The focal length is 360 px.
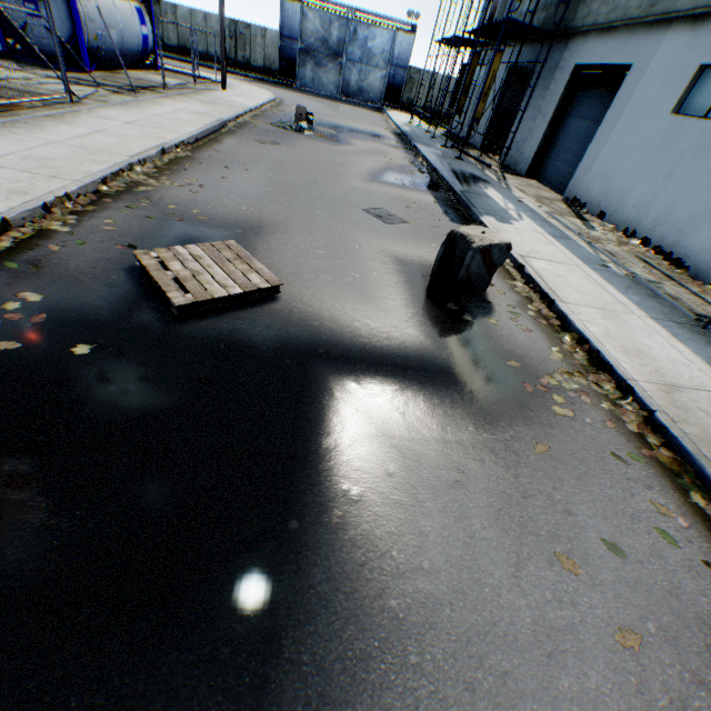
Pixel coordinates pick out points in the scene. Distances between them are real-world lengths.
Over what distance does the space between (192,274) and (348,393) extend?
244 centimetres

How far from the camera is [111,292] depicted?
3.91 m

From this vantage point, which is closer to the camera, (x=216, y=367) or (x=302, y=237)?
(x=216, y=367)

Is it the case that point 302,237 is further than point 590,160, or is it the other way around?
point 590,160

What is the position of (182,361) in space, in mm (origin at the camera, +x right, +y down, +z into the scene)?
(-1615, 57, 3324)

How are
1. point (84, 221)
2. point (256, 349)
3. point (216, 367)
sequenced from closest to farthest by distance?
point (216, 367) → point (256, 349) → point (84, 221)

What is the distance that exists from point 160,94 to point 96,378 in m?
15.6

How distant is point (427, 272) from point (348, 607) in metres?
5.06

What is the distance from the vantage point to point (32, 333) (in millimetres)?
3221

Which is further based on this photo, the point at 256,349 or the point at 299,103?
the point at 299,103

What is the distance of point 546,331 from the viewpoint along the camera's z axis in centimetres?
524

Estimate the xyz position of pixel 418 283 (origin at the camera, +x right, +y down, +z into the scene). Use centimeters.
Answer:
(100, -114, 564)

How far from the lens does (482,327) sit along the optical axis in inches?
195

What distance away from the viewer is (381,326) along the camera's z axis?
176 inches

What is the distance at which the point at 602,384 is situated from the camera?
4391mm

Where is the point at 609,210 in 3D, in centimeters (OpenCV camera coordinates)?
(779, -445, 1091)

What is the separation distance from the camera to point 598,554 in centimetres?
264

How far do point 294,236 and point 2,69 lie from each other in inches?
529

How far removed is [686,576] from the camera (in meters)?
2.65

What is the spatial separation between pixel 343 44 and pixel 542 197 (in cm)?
2939

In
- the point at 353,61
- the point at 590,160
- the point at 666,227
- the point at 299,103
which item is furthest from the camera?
the point at 353,61

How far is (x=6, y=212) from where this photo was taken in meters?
4.40

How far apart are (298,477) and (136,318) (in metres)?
2.46
